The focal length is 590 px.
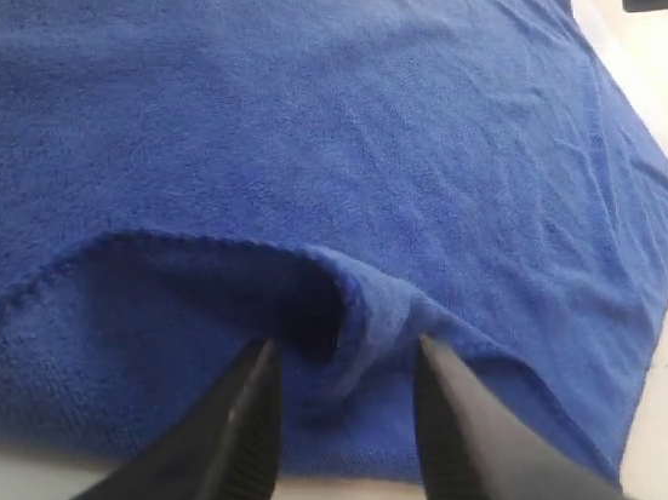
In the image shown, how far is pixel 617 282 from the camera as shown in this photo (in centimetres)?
34.1

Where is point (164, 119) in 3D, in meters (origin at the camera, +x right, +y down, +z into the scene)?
(-0.051, -0.039, 0.177)

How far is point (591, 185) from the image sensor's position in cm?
39.1

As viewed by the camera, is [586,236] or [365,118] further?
[586,236]

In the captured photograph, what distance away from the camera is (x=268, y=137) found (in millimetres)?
204

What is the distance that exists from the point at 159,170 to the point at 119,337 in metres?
0.051

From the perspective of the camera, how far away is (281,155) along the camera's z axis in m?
0.204

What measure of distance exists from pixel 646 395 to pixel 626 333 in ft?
0.106

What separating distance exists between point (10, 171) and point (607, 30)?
72.4 cm

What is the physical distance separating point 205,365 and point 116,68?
0.091 metres

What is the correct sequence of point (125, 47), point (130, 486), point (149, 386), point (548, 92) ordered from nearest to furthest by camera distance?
1. point (130, 486)
2. point (149, 386)
3. point (125, 47)
4. point (548, 92)

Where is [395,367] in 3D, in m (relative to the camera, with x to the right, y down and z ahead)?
(0.020, 0.037, 0.190)

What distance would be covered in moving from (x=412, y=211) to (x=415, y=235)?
0.48 inches

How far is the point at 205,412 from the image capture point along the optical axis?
3.59 inches

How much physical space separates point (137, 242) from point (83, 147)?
0.030 m

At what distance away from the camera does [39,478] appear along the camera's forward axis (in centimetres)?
12.1

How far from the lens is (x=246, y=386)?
4.21 inches

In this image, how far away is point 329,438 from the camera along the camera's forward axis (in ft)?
0.546

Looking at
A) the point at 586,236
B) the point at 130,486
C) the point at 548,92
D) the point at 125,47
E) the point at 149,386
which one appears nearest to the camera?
the point at 130,486

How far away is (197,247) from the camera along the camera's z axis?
0.160 metres

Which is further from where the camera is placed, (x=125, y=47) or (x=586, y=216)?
(x=586, y=216)

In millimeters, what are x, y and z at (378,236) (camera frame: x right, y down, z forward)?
(17, -5, 220)

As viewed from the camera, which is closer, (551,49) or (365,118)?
(365,118)
